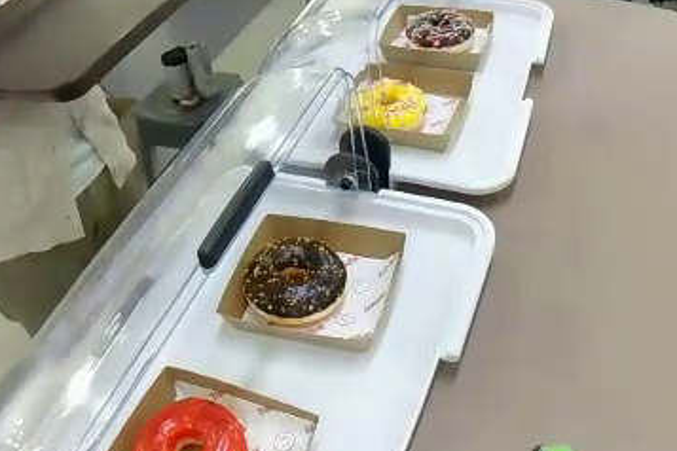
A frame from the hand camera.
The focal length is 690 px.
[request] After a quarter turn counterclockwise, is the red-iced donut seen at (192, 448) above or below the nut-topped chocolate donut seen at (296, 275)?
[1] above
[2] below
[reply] 2
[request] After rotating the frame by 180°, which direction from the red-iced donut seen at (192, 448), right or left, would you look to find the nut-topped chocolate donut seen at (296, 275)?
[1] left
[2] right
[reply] 1
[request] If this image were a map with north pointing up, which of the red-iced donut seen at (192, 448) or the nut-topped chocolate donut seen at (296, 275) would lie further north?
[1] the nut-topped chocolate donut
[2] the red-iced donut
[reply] 1
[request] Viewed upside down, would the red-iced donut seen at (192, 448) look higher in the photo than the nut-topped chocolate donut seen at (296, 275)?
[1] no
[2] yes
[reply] 2
